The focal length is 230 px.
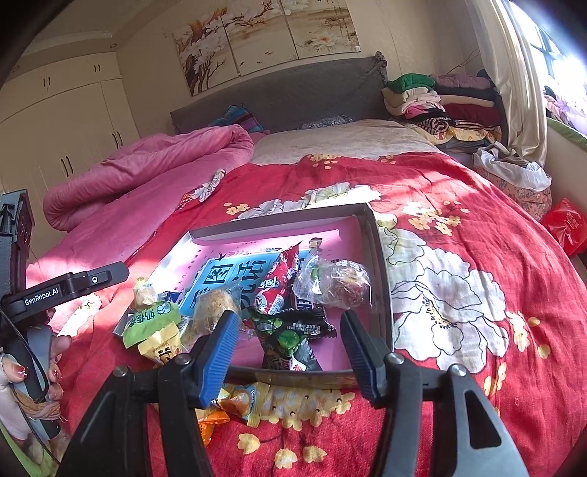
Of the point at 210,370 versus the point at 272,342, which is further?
the point at 272,342

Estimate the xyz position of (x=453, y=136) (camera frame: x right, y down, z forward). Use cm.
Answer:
(103.7, -76.6, 100.4)

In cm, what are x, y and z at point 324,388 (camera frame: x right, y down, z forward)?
(2.6, 10.0, 14.9)

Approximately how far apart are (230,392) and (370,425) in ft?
0.352

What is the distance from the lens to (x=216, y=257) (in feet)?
1.086

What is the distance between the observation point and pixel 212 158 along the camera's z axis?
2.488ft

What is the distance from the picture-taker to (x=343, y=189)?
1.384ft

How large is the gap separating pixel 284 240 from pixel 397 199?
0.664 ft

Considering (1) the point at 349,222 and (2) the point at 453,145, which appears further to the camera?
(2) the point at 453,145

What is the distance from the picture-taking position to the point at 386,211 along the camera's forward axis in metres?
0.310

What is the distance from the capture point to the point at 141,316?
203 mm

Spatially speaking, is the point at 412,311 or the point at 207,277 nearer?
the point at 412,311

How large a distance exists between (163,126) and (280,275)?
2797 mm

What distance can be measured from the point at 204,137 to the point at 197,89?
174.3 centimetres

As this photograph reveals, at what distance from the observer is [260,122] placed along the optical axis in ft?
5.788

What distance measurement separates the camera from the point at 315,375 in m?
0.130

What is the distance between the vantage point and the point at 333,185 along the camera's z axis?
0.448 m

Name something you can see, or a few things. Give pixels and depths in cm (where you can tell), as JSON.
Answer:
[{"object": "clear-wrapped ball", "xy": [338, 283]}, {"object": "red packet", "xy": [275, 279], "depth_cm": 22.4}, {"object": "green-and-black packet", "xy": [286, 338], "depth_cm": 13.5}]
